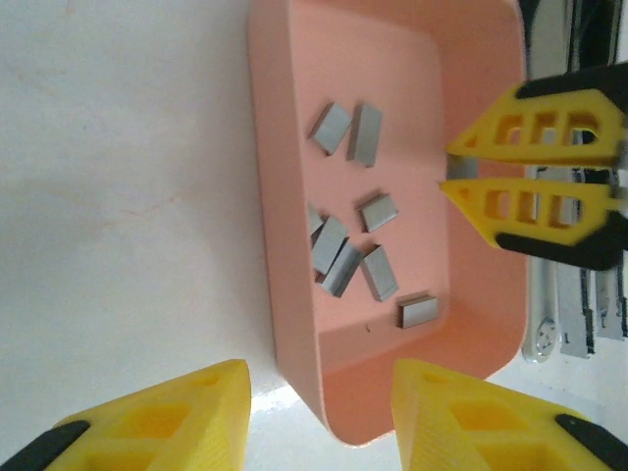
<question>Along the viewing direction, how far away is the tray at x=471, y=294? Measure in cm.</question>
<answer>About 21.6cm.</answer>
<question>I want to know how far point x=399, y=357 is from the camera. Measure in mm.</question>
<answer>About 194mm.</answer>
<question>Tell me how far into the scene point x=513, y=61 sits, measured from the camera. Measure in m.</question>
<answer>About 0.184m.</answer>
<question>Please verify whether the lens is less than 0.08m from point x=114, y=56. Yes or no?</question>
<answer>No.</answer>
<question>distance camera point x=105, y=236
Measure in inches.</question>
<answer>About 5.0in.</answer>
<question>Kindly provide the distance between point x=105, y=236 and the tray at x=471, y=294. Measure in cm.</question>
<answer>About 18.4cm.</answer>
